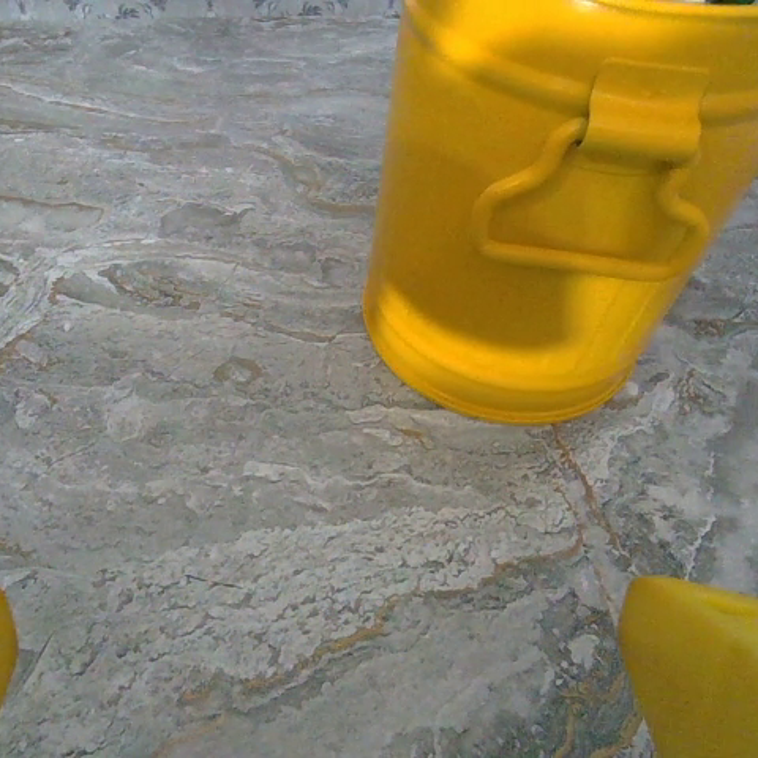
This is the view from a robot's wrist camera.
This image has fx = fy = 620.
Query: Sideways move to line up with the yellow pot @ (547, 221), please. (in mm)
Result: right: 47 millimeters
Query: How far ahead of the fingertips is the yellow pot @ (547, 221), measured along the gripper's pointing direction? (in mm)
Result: 58 millimeters
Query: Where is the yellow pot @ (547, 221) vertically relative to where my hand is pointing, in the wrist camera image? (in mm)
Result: up: 47 millimeters
